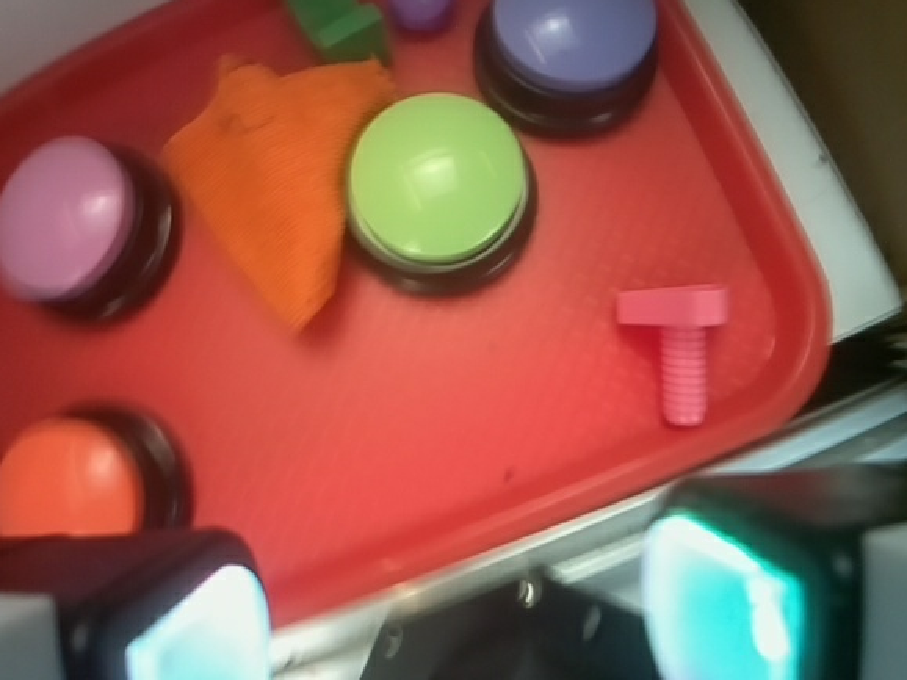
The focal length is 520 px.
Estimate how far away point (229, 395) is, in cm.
27.1
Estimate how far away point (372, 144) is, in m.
0.237
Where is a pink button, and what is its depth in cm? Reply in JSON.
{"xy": [61, 229], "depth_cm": 24.4}
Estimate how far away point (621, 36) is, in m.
0.245
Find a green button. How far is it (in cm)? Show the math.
Position in the image: (437, 174)
Edge pixels: (437, 94), (437, 262)
Span in pixels = 262 - 94 = 168 px
Real span ≈ 8.0 cm
Distance = focal length × real span / span in pixels = 520 × 8.0 / 168 = 24.8 cm
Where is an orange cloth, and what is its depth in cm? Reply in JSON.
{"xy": [260, 159], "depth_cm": 24.6}
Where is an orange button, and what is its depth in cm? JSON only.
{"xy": [69, 477], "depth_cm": 23.0}
